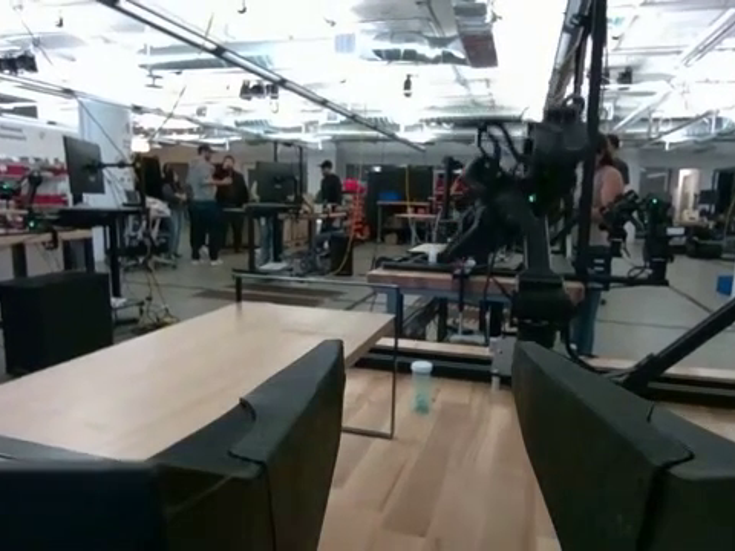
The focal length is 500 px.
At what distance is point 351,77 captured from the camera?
4.74 m

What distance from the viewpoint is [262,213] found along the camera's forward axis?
4.63m

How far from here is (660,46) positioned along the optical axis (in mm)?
4115

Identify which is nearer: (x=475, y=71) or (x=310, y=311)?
(x=310, y=311)

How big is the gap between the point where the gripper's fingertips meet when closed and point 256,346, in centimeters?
33.5

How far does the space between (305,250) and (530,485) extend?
4.34 m

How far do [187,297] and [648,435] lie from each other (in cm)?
420.6

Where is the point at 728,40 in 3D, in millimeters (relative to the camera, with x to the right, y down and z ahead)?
(2999, -1958, 3953)

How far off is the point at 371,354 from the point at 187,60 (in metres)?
4.75

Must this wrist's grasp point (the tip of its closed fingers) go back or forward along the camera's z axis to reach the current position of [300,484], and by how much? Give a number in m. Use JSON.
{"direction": "back", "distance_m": 0.039}

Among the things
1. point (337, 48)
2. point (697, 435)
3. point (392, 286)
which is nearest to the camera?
point (697, 435)

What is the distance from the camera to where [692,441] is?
62 millimetres

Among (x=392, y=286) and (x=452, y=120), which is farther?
(x=452, y=120)

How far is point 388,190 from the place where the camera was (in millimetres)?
4675

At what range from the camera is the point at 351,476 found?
1.593ft

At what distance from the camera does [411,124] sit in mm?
4800

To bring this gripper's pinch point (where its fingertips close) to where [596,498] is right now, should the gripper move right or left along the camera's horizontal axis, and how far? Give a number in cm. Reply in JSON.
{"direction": "right", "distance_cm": 1.9}

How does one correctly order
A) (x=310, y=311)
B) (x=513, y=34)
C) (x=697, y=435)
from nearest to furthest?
1. (x=697, y=435)
2. (x=310, y=311)
3. (x=513, y=34)

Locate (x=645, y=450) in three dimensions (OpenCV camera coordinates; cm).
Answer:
(3.6, 2.2, 6.1)

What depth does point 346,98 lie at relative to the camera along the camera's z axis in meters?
4.80

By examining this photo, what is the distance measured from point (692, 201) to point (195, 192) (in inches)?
176.60

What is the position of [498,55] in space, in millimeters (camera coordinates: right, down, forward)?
(1168, -1959, 4365)

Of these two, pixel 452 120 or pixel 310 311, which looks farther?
pixel 452 120

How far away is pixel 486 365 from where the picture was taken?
2.546 ft

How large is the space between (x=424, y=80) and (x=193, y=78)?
7.225 ft

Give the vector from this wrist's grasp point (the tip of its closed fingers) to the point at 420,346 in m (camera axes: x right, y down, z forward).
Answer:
(0.076, 0.103, 0.746)

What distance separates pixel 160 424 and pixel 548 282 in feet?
1.78
